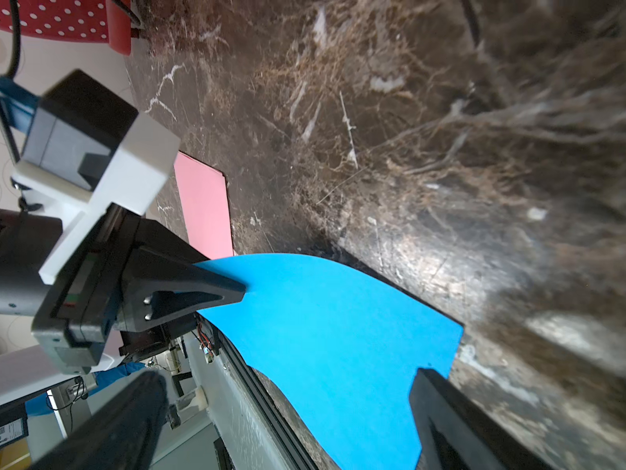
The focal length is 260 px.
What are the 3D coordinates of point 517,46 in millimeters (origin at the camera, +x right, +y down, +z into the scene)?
(58, -50, 81)

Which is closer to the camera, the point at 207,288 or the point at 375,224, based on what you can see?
the point at 375,224

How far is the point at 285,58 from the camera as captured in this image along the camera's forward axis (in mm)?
150

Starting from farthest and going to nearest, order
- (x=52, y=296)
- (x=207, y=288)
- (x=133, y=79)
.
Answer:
(x=133, y=79) → (x=207, y=288) → (x=52, y=296)

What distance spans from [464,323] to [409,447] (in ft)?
0.287

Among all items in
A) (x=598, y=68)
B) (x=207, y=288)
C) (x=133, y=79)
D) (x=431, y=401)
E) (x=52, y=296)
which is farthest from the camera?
(x=133, y=79)

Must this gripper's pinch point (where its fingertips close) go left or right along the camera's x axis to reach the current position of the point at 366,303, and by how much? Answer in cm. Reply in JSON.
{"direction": "right", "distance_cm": 3.7}

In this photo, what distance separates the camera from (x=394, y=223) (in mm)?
125

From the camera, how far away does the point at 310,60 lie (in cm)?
13.7

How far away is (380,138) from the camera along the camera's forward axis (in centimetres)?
11.9

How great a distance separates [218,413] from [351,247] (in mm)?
687

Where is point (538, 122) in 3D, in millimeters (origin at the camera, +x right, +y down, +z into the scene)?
(64, -30, 82)

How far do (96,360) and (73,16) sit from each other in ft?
1.318

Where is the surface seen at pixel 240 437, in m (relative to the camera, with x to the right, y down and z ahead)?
(-0.142, 0.366, 0.499)

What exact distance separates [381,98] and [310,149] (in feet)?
0.167

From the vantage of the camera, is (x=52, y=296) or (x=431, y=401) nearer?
(x=431, y=401)

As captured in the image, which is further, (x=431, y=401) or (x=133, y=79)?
(x=133, y=79)

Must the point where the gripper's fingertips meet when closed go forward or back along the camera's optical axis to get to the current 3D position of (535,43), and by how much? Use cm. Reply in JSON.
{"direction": "back", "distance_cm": 1.7}

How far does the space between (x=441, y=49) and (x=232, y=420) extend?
0.624 meters

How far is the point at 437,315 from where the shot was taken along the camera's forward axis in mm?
121

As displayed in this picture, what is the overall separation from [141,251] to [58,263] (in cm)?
3.8

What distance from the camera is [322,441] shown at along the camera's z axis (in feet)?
0.762

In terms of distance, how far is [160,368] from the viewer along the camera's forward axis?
122.2 centimetres

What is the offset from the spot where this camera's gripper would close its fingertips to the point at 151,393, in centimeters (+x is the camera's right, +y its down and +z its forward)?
(-4.6, 0.0, -1.0)

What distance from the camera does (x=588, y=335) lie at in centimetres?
8.6

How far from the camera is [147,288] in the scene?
0.475 feet

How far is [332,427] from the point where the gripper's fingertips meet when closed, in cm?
15.4
